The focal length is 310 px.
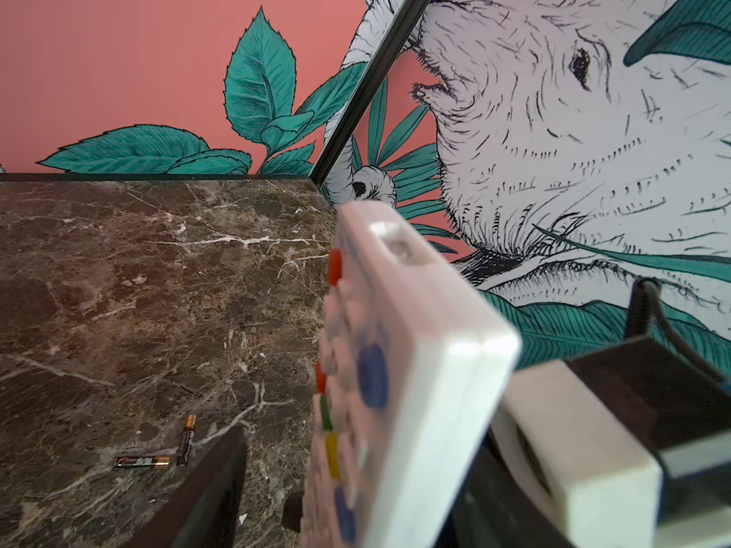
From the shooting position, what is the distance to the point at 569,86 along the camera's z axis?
516 mm

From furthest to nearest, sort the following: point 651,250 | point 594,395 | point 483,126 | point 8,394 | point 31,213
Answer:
1. point 483,126
2. point 651,250
3. point 31,213
4. point 8,394
5. point 594,395

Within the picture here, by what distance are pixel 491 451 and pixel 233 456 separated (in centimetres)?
6.9

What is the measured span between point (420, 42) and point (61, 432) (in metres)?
0.782

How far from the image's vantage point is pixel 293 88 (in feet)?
1.913

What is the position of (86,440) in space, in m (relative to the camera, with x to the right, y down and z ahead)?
(-0.247, 0.138, 0.257)

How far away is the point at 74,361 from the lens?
0.282 m

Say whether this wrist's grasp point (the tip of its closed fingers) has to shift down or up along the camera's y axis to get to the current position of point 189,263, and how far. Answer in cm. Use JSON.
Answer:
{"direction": "up", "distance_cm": 6.3}

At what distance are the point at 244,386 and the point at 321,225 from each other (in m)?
0.380

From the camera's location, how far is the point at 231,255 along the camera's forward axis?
1.557ft

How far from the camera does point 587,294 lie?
0.567 m

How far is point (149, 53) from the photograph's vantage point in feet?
1.262

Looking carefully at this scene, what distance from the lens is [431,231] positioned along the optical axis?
0.700 metres

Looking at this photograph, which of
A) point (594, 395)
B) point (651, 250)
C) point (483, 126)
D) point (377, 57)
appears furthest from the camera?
point (377, 57)

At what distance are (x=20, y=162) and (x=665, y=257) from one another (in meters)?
0.924

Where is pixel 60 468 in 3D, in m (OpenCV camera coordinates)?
(-0.252, 0.150, 0.239)

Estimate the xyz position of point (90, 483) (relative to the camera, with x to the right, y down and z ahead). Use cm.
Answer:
(-23.1, 16.4, 24.5)

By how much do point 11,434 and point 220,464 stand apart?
1.024 feet

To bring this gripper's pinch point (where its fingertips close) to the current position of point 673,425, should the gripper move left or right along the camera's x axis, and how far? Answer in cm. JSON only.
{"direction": "right", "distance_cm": 7.0}

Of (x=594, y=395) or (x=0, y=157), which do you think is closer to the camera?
(x=594, y=395)

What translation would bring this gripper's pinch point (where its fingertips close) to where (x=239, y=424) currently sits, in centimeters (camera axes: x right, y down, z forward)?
(-13.5, 11.0, 24.5)

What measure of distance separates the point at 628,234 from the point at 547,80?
10.63 inches

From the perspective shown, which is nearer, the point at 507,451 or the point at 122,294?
the point at 507,451

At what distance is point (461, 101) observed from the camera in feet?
1.998

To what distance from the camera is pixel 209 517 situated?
0.062m

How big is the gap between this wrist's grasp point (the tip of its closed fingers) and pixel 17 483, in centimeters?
30.7

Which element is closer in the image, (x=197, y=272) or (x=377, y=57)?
(x=197, y=272)
